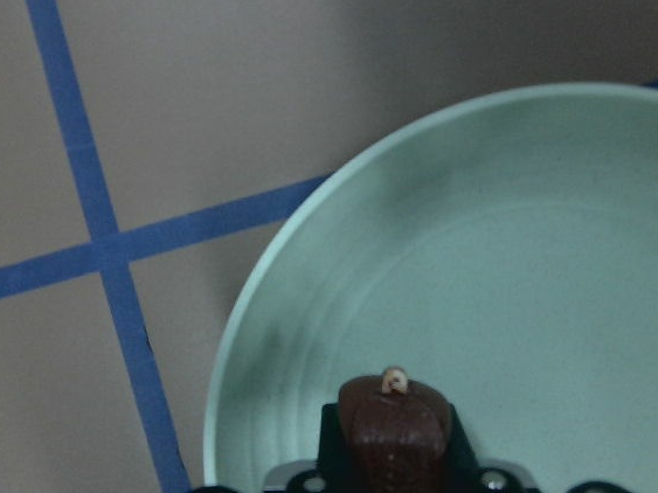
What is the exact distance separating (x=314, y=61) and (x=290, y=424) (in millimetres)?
112

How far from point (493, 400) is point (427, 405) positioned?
0.041 metres

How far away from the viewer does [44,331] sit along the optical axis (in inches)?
7.06

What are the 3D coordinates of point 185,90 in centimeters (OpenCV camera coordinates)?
(-4.5, -4.9, 17.2)

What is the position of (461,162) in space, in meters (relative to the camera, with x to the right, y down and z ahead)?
(0.038, -0.024, 0.153)

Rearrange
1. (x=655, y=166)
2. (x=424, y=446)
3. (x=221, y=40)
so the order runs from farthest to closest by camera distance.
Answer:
(x=221, y=40)
(x=655, y=166)
(x=424, y=446)

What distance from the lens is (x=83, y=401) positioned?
0.179 meters

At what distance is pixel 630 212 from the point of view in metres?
0.156

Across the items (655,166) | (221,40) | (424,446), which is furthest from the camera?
(221,40)

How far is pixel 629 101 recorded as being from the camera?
5.42 inches

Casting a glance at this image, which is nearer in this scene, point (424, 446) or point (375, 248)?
point (424, 446)

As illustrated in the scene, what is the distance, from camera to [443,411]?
5.49 inches

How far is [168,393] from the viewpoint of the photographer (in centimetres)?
17.6

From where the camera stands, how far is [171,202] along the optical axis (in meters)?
0.174

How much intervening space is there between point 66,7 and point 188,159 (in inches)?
2.47

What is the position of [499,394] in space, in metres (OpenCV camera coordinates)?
(0.052, 0.045, 0.164)

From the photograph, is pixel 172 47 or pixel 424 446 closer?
pixel 424 446

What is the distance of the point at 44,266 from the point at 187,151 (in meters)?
0.060

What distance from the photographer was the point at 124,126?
17.4 cm

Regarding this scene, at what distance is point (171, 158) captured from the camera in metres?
0.173

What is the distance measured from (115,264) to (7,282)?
1.45 inches

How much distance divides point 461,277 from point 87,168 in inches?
4.85

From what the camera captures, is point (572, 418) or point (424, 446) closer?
point (424, 446)
